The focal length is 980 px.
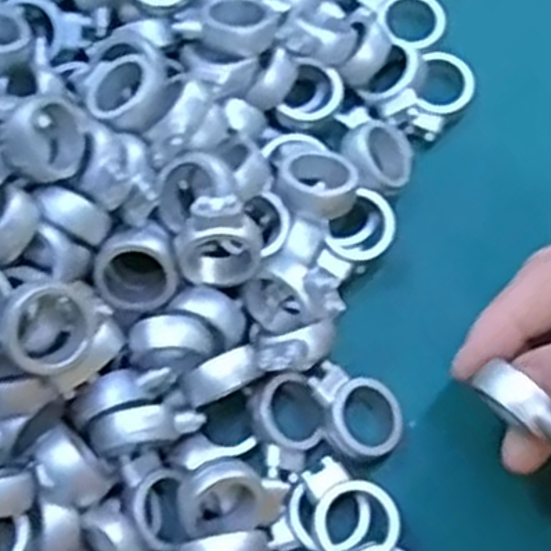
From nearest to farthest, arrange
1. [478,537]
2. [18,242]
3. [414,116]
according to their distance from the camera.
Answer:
[18,242] → [478,537] → [414,116]

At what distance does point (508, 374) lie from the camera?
281 millimetres

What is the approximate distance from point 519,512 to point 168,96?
180mm

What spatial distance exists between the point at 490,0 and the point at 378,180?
10.2 centimetres

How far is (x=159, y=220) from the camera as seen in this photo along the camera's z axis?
0.311 metres

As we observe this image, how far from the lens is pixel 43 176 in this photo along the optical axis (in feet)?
0.957

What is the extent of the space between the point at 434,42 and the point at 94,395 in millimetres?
183

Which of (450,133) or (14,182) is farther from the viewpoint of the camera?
(450,133)

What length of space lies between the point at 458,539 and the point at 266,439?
0.239ft

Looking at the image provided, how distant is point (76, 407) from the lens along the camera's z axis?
0.299 metres

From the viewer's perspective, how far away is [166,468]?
1.009 ft

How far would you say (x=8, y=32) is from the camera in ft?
1.096

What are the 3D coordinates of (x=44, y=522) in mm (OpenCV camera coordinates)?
(-66, 70, 278)

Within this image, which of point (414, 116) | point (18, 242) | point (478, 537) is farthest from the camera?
point (414, 116)

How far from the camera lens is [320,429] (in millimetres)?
319

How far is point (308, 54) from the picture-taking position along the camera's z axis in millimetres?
346

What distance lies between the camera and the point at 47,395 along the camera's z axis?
281 mm

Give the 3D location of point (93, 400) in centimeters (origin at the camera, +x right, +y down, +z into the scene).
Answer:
(-5.6, 3.8, 29.9)

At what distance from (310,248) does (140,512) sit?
0.327 ft

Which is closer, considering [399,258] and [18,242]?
[18,242]

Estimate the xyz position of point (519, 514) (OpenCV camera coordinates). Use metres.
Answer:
(0.081, 0.079, 0.328)

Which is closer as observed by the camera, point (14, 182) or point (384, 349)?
point (14, 182)

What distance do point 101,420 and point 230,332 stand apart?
1.87 inches
